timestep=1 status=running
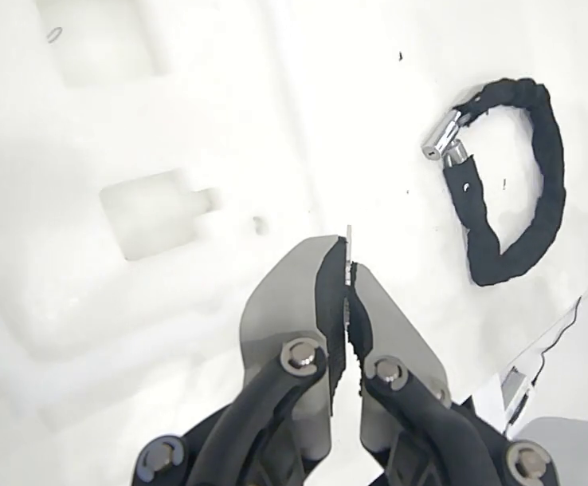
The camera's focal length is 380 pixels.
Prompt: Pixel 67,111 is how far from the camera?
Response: about 0.189 meters

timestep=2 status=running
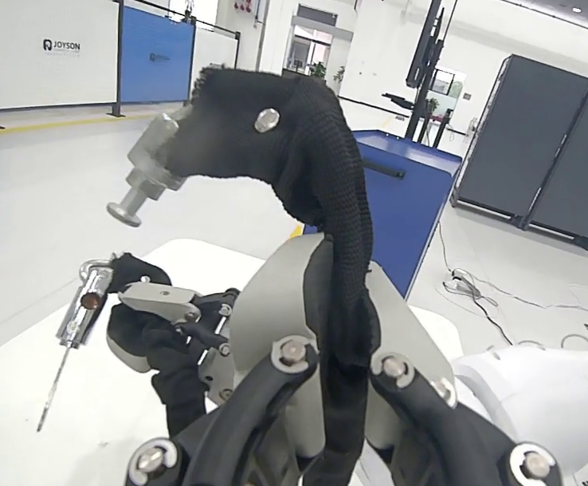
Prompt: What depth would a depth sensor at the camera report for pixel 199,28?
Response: about 5.035 meters

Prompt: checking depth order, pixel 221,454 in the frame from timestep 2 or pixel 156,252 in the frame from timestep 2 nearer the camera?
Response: pixel 221,454 in the frame from timestep 2

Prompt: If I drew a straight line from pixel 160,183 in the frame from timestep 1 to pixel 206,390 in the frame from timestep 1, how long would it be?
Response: about 0.137 meters

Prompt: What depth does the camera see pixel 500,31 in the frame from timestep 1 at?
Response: about 0.377 meters

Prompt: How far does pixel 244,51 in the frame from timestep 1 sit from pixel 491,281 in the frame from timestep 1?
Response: about 0.301 meters

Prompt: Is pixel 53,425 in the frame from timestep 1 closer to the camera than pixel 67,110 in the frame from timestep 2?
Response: yes

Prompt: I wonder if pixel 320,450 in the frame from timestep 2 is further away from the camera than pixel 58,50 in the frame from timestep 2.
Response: no

